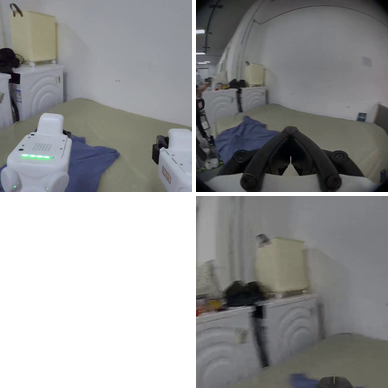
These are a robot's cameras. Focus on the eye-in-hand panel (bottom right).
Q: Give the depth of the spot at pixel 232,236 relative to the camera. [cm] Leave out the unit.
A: 185.8
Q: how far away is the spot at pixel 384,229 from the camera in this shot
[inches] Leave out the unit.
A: 43.6
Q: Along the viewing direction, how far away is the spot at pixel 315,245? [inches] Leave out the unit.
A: 62.8
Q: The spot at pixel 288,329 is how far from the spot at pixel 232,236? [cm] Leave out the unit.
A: 129.0
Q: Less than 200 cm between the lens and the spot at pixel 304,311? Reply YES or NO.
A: YES
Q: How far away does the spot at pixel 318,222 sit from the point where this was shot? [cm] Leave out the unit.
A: 154.0
